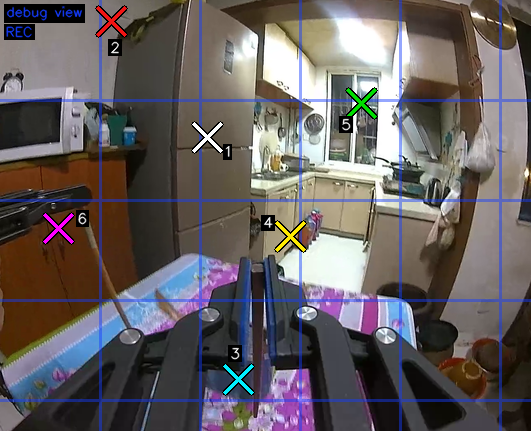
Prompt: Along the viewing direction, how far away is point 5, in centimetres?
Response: 313.1

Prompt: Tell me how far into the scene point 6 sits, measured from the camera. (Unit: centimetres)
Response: 72.0

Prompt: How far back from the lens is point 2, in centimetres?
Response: 92.2

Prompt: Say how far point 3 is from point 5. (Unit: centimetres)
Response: 361.1

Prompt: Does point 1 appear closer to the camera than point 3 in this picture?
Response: no

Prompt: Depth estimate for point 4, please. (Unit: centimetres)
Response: 256.4

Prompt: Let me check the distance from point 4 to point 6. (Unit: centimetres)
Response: 212.0

